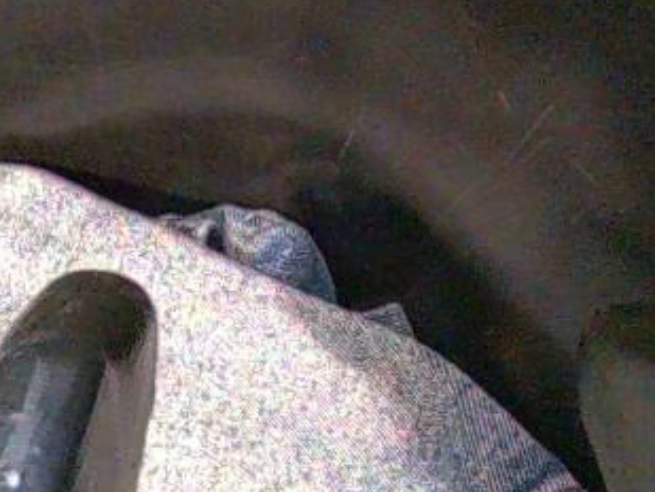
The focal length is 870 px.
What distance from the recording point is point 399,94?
0.147m

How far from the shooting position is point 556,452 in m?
0.159

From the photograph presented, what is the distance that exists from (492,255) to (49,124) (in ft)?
0.345

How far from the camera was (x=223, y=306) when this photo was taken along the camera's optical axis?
178 mm

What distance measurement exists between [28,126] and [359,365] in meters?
0.095

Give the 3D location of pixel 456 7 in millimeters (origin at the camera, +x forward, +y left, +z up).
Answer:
(119, -17, 33)

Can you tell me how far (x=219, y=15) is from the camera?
154 mm

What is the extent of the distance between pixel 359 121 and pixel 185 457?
7.7 cm

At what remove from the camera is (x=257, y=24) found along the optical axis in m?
0.151

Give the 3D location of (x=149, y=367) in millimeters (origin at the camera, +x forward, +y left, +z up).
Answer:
(97, 20, -14)

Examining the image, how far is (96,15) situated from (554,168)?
0.091m

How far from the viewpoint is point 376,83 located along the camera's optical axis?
0.148 metres

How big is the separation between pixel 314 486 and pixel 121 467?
0.094 m

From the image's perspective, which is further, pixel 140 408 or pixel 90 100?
pixel 90 100

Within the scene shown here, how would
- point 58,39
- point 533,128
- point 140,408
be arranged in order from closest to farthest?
1. point 140,408
2. point 533,128
3. point 58,39

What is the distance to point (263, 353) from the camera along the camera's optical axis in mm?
173

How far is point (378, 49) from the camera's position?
5.51 inches

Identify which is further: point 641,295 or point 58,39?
point 58,39

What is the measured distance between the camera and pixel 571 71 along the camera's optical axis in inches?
4.39

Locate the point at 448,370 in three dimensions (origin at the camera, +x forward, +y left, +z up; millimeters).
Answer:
(159, -22, -22)

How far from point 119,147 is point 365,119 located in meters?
0.066

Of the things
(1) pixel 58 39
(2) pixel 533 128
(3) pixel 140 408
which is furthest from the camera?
(1) pixel 58 39
